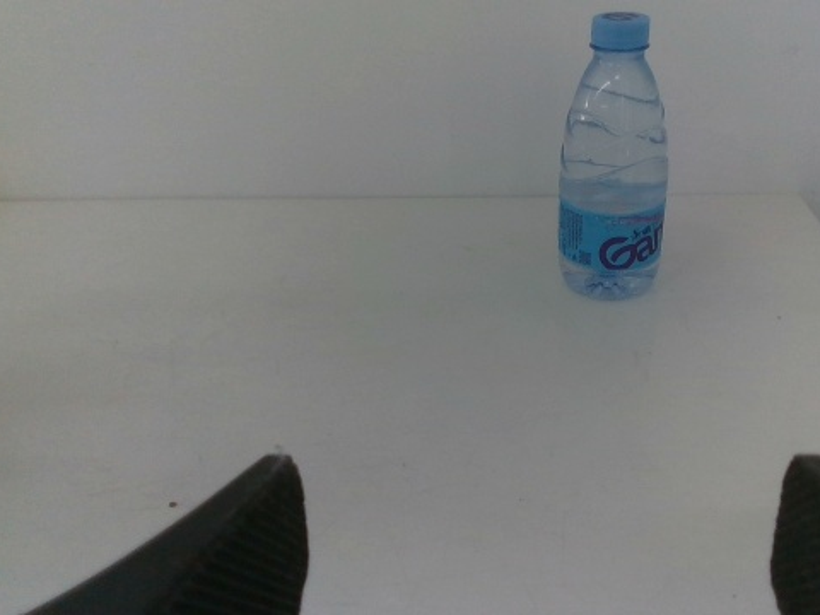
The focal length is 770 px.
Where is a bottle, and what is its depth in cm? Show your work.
Location: (612, 187)
Opposite edges: (561, 155), (665, 155)
Apparent span = 665 - 561 = 104 px
True span ≈ 6.0 cm
Depth = focal length * true span / apparent span = 770 * 6.0 / 104 = 44.4 cm
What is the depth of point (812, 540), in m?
0.106
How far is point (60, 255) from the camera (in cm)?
55.3
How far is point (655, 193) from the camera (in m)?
0.451
